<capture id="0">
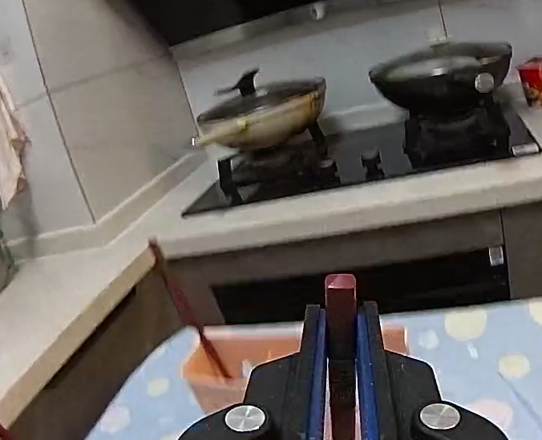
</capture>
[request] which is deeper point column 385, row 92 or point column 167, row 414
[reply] Between point column 385, row 92 and point column 167, row 414, the one lying at greater depth is point column 385, row 92.
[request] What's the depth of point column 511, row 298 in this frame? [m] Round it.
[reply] The distance from the camera to point column 511, row 298 comes out to 0.84 metres.
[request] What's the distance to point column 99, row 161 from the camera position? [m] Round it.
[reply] Measured from the camera, point column 99, row 161 is 1.09 metres away.
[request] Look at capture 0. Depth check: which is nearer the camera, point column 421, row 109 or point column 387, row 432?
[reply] The nearer to the camera, of point column 421, row 109 and point column 387, row 432, is point column 387, row 432.
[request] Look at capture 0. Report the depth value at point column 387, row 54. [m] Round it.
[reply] Seen from the camera, point column 387, row 54 lies at a depth of 1.27 metres.
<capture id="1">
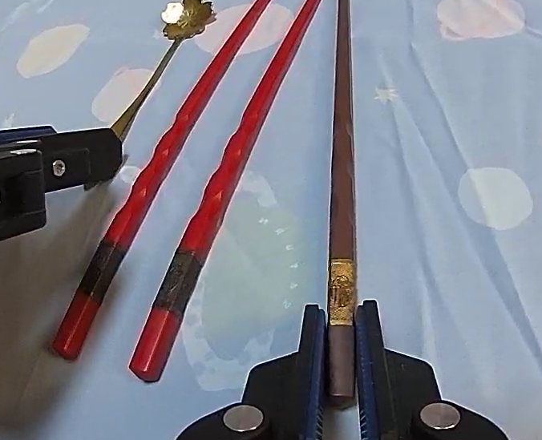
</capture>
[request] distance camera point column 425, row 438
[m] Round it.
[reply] The estimated depth of point column 425, row 438 from the camera is 0.07 metres.
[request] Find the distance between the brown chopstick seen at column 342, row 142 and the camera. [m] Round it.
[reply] The camera is separated from the brown chopstick seen at column 342, row 142 by 0.16 metres.
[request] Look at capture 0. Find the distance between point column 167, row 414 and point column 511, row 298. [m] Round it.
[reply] Taking depth into account, point column 167, row 414 and point column 511, row 298 are 0.64 metres apart.
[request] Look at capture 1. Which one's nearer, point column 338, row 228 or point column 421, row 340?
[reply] Of point column 338, row 228 and point column 421, row 340, the shallower in depth is point column 421, row 340.
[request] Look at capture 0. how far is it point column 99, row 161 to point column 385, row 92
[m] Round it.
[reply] The distance from point column 99, row 161 to point column 385, row 92 is 0.66 metres.
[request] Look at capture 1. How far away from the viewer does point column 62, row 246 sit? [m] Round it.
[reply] Point column 62, row 246 lies at roughly 0.17 metres from the camera.
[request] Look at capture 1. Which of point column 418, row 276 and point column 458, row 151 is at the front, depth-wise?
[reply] Between point column 418, row 276 and point column 458, row 151, the one more in the foreground is point column 418, row 276.
